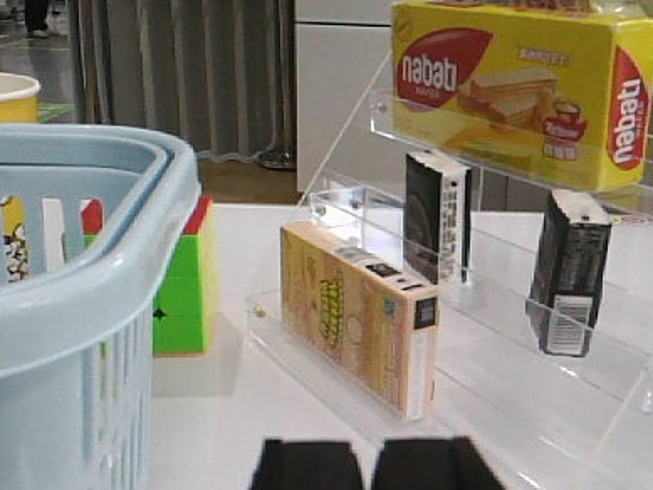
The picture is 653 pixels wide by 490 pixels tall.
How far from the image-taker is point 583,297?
0.409 m

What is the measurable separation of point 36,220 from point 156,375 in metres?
0.182

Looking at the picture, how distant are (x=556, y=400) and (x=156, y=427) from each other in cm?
25.3

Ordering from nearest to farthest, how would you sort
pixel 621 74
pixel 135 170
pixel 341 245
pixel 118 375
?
pixel 118 375
pixel 135 170
pixel 621 74
pixel 341 245

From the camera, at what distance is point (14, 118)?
0.552 metres

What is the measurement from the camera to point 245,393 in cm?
53.7

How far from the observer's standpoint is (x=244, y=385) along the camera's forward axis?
54.6cm

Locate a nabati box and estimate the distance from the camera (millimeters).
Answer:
[527, 69], 477 millimeters

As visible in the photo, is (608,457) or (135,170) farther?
(608,457)

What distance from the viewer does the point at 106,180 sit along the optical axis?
0.405m

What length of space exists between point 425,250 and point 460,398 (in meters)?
0.100

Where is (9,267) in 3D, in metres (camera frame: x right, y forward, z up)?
(-0.157, 0.418, -0.012)

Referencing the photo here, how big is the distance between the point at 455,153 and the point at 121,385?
0.301 m

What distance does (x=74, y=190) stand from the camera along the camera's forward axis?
40.8 cm

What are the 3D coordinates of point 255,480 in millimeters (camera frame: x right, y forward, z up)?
(-9, 103, -29)

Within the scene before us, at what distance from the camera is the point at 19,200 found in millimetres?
410

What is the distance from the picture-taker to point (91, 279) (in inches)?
9.12

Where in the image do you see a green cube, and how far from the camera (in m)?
(177, 299), 0.572 m
